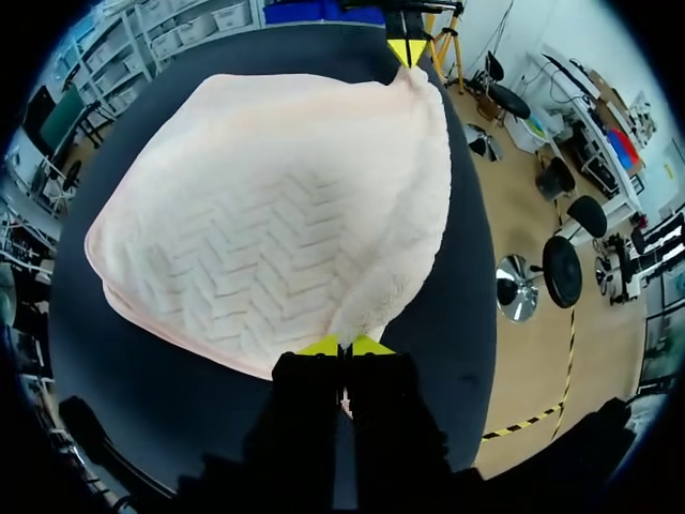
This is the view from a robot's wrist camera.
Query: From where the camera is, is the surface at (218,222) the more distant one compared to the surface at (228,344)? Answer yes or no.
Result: Yes.
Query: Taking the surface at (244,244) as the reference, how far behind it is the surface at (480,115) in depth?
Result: 1257 millimetres.
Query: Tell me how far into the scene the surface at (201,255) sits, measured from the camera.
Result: 150 millimetres.
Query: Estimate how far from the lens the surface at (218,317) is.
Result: 136 millimetres.
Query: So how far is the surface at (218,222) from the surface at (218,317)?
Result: 75 millimetres.
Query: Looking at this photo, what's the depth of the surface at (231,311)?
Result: 138 millimetres.
